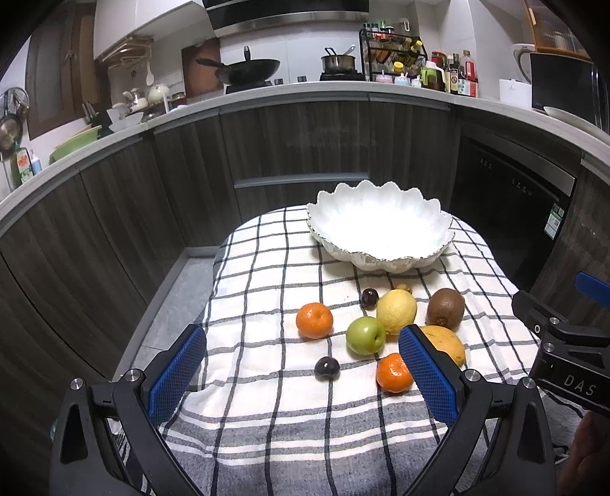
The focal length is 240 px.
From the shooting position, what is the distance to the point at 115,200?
67.0 cm

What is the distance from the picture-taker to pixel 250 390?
24.1 centimetres

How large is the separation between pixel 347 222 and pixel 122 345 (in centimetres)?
92.7

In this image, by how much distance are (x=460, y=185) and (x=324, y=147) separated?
1.966ft

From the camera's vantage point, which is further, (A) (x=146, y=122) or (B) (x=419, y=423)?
(A) (x=146, y=122)

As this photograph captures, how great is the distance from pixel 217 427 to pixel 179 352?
19.9 cm

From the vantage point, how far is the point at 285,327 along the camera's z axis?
1.032ft

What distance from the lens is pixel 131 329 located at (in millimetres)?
745

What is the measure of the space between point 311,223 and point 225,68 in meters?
0.93

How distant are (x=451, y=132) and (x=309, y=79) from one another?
866mm

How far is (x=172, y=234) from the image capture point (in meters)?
1.09

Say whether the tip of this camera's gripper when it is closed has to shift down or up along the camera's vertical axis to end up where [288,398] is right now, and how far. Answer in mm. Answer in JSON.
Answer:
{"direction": "down", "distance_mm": 123}

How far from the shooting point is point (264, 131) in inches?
32.28

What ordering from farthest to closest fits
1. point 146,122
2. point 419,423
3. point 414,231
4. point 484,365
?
1. point 146,122
2. point 414,231
3. point 484,365
4. point 419,423

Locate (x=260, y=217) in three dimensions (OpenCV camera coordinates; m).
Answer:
(-0.104, -0.102, 0.570)

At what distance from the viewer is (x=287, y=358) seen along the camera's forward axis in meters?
0.28

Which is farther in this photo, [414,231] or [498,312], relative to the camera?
[414,231]

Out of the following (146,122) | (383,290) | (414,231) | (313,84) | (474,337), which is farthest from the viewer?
(146,122)

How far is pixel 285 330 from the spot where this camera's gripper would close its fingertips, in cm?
19.2

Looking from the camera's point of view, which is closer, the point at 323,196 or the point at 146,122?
the point at 323,196

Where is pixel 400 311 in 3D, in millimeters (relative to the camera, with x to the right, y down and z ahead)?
(119, 64, 262)

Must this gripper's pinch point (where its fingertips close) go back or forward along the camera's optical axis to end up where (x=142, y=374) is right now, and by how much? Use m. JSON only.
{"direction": "back", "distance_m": 0.067}

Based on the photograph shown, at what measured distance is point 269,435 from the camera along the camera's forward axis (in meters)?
0.20

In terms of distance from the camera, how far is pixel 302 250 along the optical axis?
45.1 cm

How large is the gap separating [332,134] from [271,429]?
915 millimetres

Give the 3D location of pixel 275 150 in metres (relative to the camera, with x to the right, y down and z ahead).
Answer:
(-0.110, -0.437, 0.871)

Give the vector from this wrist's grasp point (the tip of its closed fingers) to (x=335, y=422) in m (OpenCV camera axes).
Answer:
(0.035, 0.139, 0.073)
